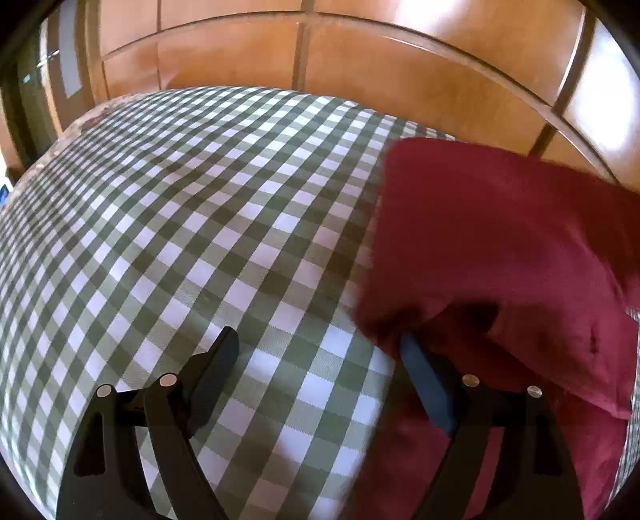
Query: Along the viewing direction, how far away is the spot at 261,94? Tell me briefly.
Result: Around 275 mm.
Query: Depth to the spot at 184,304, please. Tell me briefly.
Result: About 133 mm from the camera.
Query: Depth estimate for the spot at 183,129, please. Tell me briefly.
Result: Depth: 228 mm.
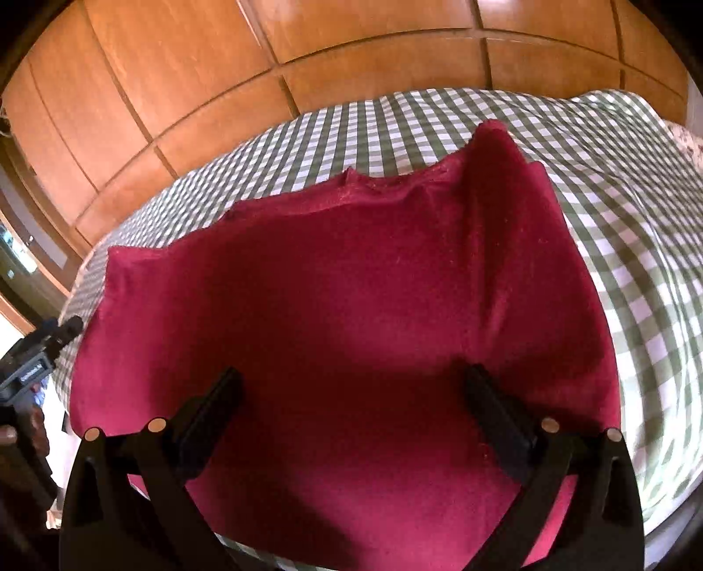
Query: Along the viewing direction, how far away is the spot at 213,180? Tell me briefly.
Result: Around 436 mm.
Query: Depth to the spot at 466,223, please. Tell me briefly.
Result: About 141 mm from the camera.
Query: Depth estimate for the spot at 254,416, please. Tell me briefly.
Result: Depth: 114 mm.
